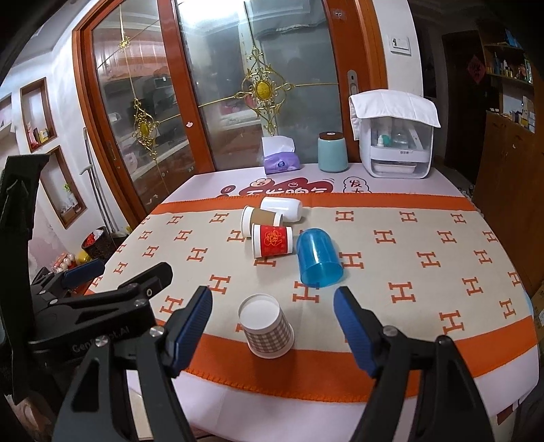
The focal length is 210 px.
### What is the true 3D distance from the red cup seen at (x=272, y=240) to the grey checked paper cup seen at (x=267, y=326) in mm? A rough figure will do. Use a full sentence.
In the real scene, the red cup seen at (x=272, y=240) and the grey checked paper cup seen at (x=267, y=326) are separated by 195 millimetres, point to point.

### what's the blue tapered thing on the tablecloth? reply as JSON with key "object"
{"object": "cup"}

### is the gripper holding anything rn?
No, the black fingers are open and nothing is gripped.

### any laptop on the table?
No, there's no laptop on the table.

